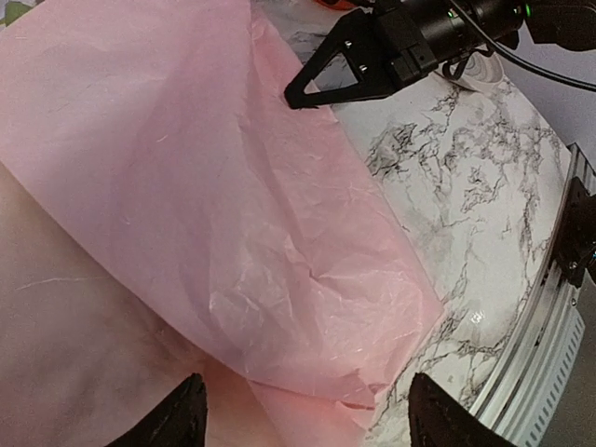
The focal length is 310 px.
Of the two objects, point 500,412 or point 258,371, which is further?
point 500,412

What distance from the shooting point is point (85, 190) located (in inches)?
6.25

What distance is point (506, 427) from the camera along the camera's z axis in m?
0.21

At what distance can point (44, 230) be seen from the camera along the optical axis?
0.18 metres

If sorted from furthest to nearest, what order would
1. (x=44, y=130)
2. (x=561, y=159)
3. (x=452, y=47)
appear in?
(x=561, y=159)
(x=452, y=47)
(x=44, y=130)

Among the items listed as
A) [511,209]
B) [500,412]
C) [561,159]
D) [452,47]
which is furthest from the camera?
[561,159]

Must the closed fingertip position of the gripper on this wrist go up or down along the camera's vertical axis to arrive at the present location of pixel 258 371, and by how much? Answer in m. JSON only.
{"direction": "down", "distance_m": 0.025}

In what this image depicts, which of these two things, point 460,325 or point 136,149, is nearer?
point 136,149

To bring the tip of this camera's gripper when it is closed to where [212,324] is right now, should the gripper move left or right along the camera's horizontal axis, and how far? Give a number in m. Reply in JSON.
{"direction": "left", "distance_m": 0.049}

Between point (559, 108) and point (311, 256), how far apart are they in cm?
57.0

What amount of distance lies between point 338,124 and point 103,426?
277 millimetres

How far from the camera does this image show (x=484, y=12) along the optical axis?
0.530 feet

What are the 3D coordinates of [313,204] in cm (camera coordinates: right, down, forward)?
(0.6, -1.7, 20.6)

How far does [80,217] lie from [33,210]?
7.5 cm

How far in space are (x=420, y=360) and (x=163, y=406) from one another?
0.20m

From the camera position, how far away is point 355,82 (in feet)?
0.97

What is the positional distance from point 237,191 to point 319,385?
12.4 centimetres

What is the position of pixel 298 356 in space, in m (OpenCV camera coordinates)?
(-0.003, 0.071, 0.168)

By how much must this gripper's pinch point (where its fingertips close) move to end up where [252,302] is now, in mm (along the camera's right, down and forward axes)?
(-28, -14, 71)

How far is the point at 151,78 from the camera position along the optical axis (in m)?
0.18

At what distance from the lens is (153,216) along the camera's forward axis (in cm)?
17.0

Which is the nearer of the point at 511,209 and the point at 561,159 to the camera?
the point at 511,209

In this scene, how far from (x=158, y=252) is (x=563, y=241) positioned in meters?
0.44

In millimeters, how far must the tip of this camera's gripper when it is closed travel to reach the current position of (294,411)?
96

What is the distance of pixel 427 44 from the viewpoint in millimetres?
162

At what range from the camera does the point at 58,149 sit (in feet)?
0.49

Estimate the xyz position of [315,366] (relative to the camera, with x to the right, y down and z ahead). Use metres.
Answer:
(0.007, 0.079, 0.171)
